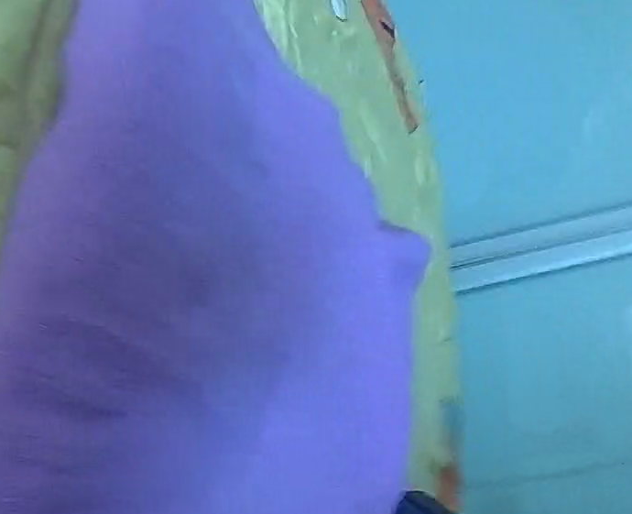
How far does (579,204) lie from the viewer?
3.302ft

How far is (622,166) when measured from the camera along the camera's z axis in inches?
39.77

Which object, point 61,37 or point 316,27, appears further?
point 316,27

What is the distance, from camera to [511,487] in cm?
81.2

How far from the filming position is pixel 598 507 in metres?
0.75

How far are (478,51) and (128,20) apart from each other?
1188mm

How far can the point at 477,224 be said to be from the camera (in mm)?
1068

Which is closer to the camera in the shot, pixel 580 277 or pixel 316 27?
pixel 316 27

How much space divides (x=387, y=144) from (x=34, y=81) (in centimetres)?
40.6

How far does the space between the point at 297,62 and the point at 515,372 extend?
631mm

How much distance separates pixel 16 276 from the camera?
15.5 centimetres

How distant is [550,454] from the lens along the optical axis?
81.4 centimetres

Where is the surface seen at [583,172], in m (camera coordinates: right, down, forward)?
(0.434, -0.142, 1.034)

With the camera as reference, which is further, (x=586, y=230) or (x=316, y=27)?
(x=586, y=230)

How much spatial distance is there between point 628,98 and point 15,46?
1114 millimetres

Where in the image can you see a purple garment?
(186,270)

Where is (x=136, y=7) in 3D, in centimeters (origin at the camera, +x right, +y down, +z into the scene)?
(-5.7, -8.5, 21.3)

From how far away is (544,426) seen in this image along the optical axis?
0.84 meters
